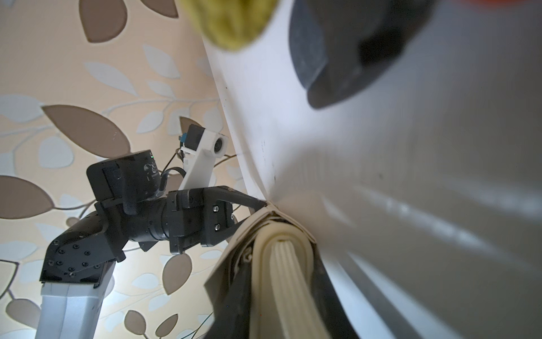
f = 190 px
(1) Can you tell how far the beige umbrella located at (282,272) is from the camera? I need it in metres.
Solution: 0.079 metres, roughly.
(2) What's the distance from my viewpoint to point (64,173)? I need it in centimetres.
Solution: I'd estimate 41.0 centimetres.
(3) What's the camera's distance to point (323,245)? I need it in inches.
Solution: About 4.2 inches from the camera.
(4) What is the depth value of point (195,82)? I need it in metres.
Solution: I'd estimate 0.443 metres.
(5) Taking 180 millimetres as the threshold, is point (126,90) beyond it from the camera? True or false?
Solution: True
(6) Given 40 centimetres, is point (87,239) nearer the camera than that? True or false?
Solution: True
